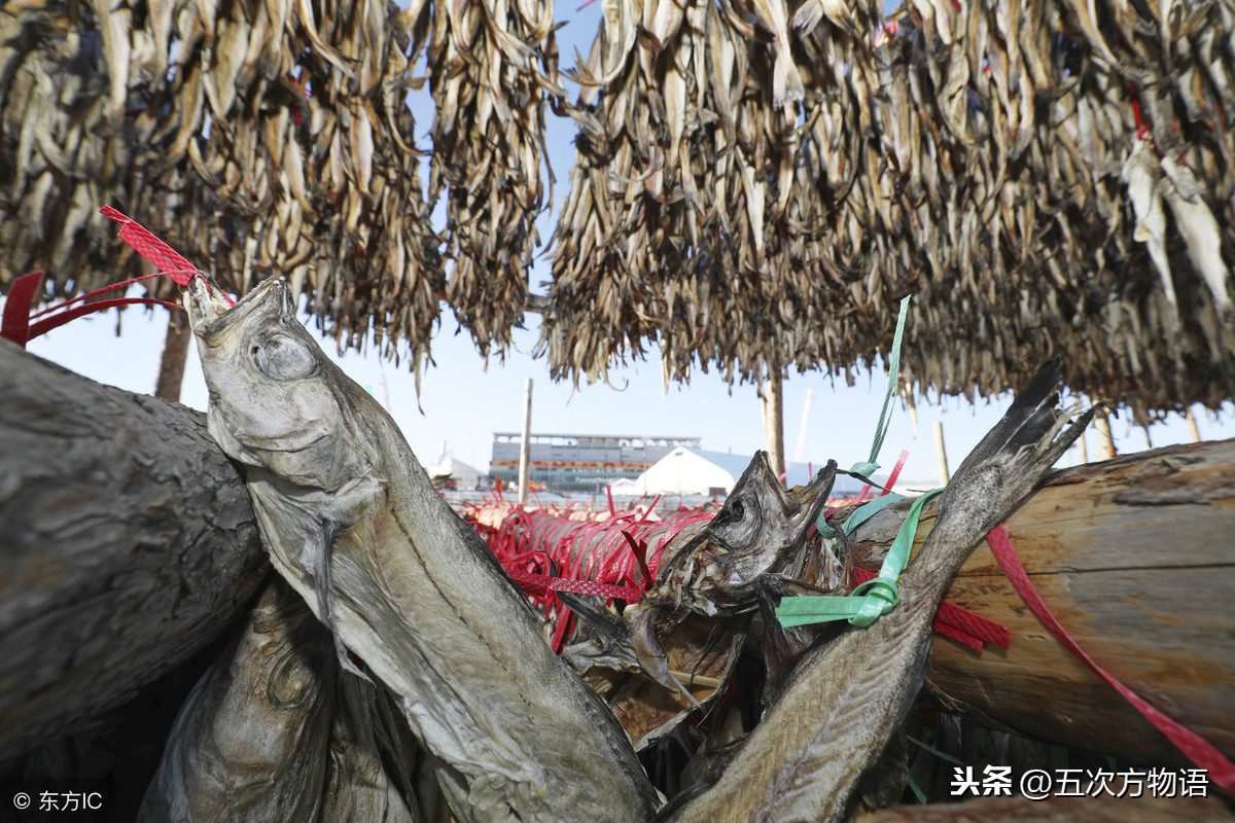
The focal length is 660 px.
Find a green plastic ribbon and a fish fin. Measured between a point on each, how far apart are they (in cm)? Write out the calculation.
Green plastic ribbon: at (896, 555), depth: about 25.7 cm
Fish fin: at (1013, 456), depth: about 24.8 cm
Gap in the image plane: about 5.6 cm
Depth gap = 25.7 - 24.8 = 0.9 cm
Distance = sqrt(gap in the image plane^2 + depth gap^2) = sqrt(5.6^2 + 0.9^2) = 5.7 cm
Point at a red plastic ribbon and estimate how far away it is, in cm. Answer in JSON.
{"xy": [958, 622], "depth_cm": 24.6}
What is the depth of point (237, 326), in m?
0.233
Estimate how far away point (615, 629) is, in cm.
31.4
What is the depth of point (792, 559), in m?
0.286
